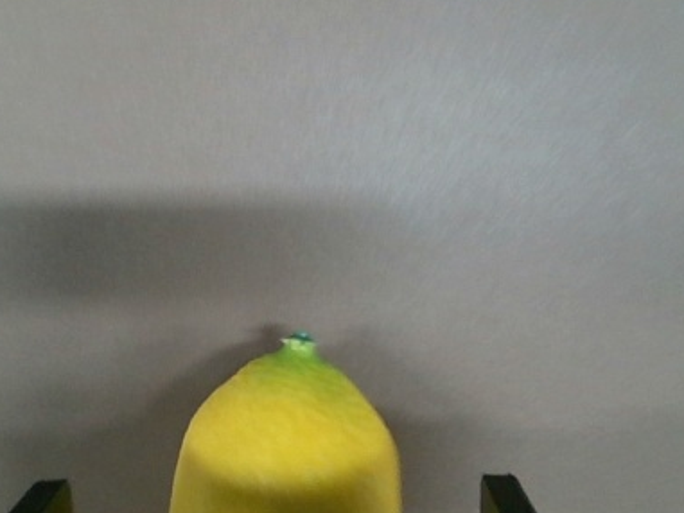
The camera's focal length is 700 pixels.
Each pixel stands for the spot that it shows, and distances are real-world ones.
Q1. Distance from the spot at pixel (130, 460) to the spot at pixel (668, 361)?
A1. 16.0 cm

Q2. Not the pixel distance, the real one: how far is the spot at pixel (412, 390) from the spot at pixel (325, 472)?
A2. 5.7 cm

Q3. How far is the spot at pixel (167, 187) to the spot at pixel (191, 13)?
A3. 4.9 cm

